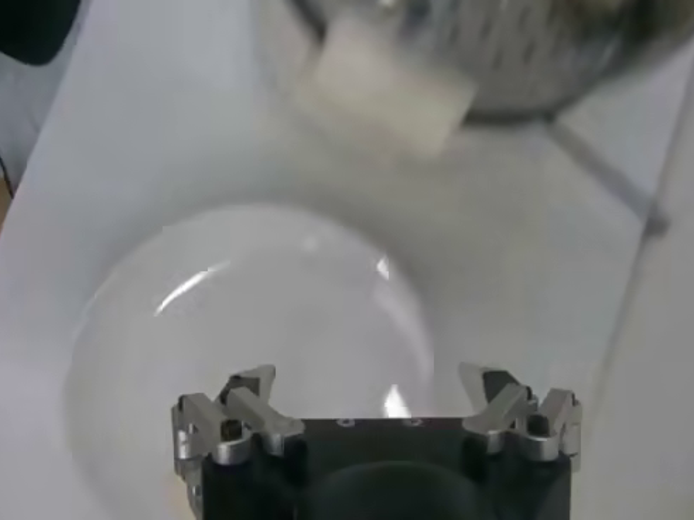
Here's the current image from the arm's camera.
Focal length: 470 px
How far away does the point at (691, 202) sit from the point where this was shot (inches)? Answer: It's 19.6 inches away.
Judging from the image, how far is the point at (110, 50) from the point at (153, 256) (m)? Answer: About 0.178 metres, straight-line.
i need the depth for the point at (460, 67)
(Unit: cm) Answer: Depth: 31.4 centimetres.
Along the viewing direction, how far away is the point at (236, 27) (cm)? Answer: About 41.5 centimetres from the camera.
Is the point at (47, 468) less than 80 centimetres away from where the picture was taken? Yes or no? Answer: Yes.
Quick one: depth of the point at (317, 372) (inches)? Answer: 16.6 inches.
